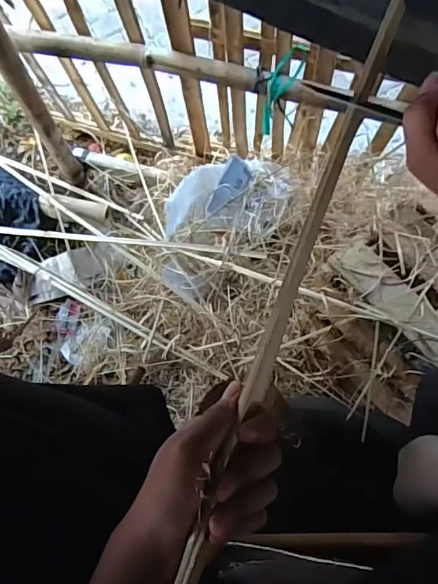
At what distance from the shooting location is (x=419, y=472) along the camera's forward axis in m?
0.662

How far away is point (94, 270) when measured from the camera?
134.0cm

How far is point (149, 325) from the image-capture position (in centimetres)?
123.9

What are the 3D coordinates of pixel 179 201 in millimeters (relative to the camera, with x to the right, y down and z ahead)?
(-102, -217, 1192)

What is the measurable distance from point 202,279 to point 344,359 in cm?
41.5

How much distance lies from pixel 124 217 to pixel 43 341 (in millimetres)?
437

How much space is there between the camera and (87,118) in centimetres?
150.9

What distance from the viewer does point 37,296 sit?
131.3cm

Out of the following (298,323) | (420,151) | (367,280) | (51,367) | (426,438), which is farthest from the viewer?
(51,367)

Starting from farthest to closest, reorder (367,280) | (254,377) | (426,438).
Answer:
(367,280), (426,438), (254,377)

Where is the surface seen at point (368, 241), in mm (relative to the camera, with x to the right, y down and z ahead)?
(296, -92, 962)

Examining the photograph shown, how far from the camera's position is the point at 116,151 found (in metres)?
1.505

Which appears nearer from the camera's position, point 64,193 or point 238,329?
point 238,329

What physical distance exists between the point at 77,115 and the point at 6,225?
417mm

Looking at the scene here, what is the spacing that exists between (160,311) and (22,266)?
1.421 ft

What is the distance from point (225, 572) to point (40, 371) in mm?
922

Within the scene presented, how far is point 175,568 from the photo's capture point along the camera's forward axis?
0.274 m

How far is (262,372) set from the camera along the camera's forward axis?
12.80 inches

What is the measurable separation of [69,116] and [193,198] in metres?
0.517

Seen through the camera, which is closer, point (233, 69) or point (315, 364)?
point (233, 69)

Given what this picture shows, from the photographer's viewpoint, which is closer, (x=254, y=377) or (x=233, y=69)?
(x=254, y=377)

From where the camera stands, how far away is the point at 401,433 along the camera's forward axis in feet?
2.518

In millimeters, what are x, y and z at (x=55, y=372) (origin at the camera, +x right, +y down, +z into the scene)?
(-466, 233, 1277)
